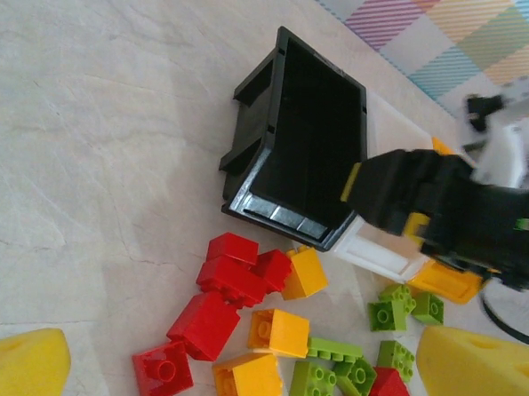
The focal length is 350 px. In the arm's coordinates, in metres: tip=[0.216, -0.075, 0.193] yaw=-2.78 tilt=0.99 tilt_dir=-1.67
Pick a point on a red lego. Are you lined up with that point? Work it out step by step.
Red lego: pixel (162, 370)
Going straight down, the gripper lands at: (90, 353)
Offset right in the picture ≈ 0.043 m
Offset up in the picture ≈ -0.010 m
Picture right, in the arm's axes = (cos(yaw), sin(yaw)) = (cos(-2.78), sin(-2.78)) = (-0.935, -0.354)
Picture up, in the arm's axes = (-sin(yaw), cos(yaw)) = (0.354, -0.935)
Move = offset right * picture right + offset up * picture up = 0.043 * (-0.935, -0.354) + (-0.010) * (0.354, -0.935) = (-0.044, -0.006) m
Goal = tip + move = (0.216, -0.075) + (-0.044, -0.006) = (0.172, -0.081) m
Length of the move = sqrt((-0.044)^2 + (-0.006)^2) = 0.044 m
Lined up (within 0.02 m)? 0.044 >= 0.02, so no
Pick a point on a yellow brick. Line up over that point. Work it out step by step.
Yellow brick: pixel (281, 332)
Going straight down, the gripper lands at: (90, 353)
Offset right in the picture ≈ 0.137 m
Offset up in the picture ≈ 0.017 m
Picture right, in the arm's axes = (cos(yaw), sin(yaw)) = (cos(-2.78), sin(-2.78)) = (-0.935, -0.354)
Picture up, in the arm's axes = (-sin(yaw), cos(yaw)) = (0.354, -0.935)
Move = offset right * picture right + offset up * picture up = 0.137 * (-0.935, -0.354) + 0.017 * (0.354, -0.935) = (-0.122, -0.064) m
Goal = tip + move = (0.216, -0.075) + (-0.122, -0.064) = (0.094, -0.139) m
Length of the move = sqrt((-0.122)^2 + (-0.064)^2) = 0.138 m
Lined up already (within 0.02 m)? 0.138 >= 0.02, so no
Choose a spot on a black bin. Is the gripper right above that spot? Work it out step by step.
Black bin: pixel (300, 133)
Going straight down, the gripper lands at: (90, 353)
Offset right in the picture ≈ 0.196 m
Offset up in the picture ≈ 0.242 m
Picture right, in the arm's axes = (cos(yaw), sin(yaw)) = (cos(-2.78), sin(-2.78)) = (-0.935, -0.354)
Picture up, in the arm's axes = (-sin(yaw), cos(yaw)) = (0.354, -0.935)
Move = offset right * picture right + offset up * picture up = 0.196 * (-0.935, -0.354) + 0.242 * (0.354, -0.935) = (-0.098, -0.296) m
Goal = tip + move = (0.216, -0.075) + (-0.098, -0.296) = (0.118, -0.371) m
Length of the move = sqrt((-0.098)^2 + (-0.296)^2) = 0.312 m
Lined up (within 0.02 m)? 0.312 >= 0.02, so no
